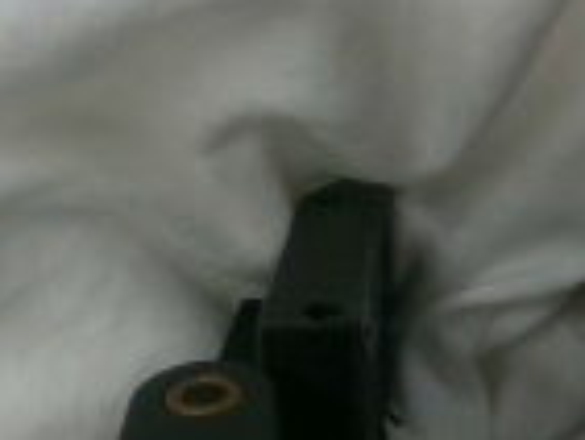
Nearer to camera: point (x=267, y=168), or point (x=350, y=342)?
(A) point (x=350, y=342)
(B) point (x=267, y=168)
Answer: (A)
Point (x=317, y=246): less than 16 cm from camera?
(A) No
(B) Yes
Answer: (B)
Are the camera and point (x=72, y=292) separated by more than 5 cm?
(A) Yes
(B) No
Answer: (A)
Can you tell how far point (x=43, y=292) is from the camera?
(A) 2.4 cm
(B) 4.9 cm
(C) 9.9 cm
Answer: (C)
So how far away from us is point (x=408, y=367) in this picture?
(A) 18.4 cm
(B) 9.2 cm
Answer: (B)
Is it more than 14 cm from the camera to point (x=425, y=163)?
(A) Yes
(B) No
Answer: (B)
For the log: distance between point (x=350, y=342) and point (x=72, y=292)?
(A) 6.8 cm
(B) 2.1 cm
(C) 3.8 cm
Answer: (C)
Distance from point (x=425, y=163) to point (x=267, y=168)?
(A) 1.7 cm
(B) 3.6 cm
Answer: (A)
